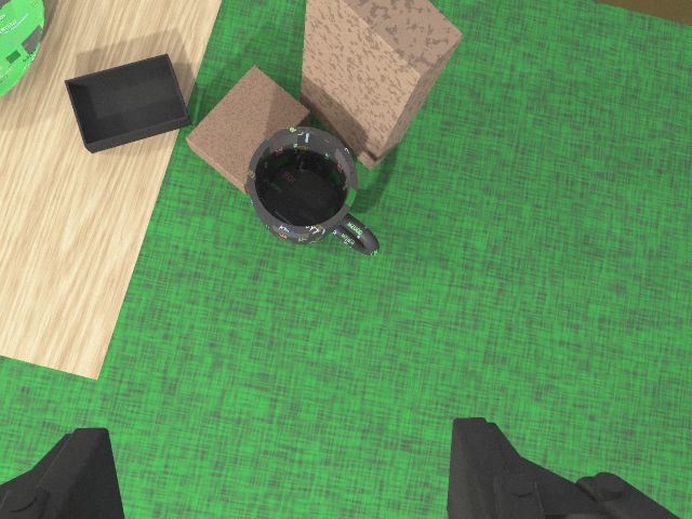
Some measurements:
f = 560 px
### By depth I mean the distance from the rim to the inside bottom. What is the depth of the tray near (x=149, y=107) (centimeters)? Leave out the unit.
1.4

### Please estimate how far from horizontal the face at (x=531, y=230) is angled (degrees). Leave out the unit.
0

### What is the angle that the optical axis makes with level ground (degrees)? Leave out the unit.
80

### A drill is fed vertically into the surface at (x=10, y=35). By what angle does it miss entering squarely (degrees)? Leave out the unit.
1

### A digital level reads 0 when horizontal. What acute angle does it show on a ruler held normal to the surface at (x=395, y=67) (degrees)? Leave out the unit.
0

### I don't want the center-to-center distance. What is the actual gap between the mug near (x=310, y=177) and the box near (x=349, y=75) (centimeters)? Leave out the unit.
2.5

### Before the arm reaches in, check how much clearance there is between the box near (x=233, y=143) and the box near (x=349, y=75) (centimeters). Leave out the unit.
0.7

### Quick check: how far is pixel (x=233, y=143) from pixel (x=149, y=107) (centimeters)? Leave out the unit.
8.2

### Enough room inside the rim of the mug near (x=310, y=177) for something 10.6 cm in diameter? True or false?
false

